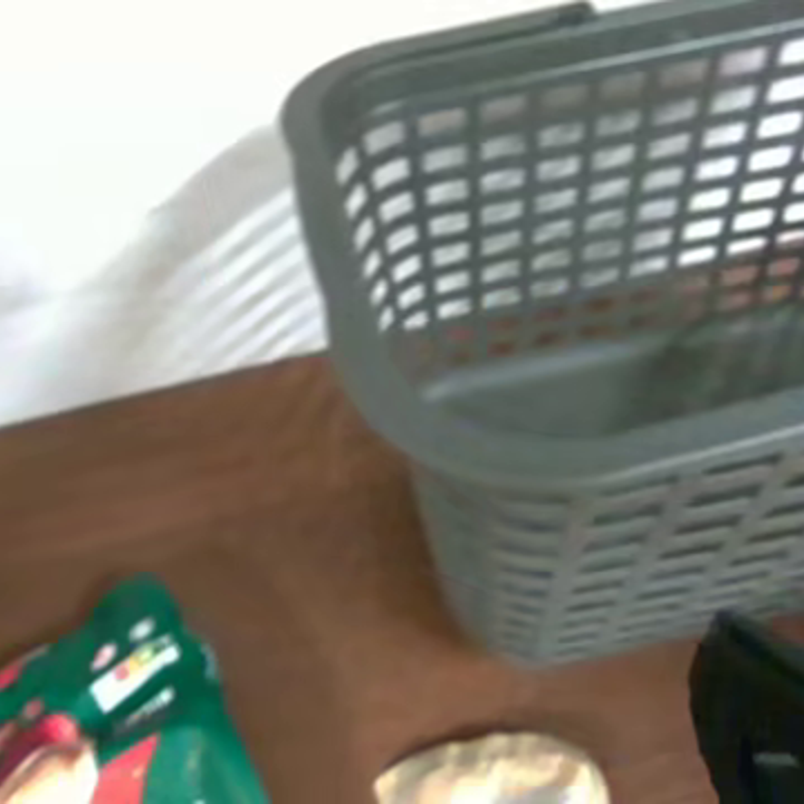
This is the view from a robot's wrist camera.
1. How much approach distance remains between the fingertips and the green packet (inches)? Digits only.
7.7
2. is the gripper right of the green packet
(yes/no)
Yes
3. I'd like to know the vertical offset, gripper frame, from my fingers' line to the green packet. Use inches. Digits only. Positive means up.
-9.8
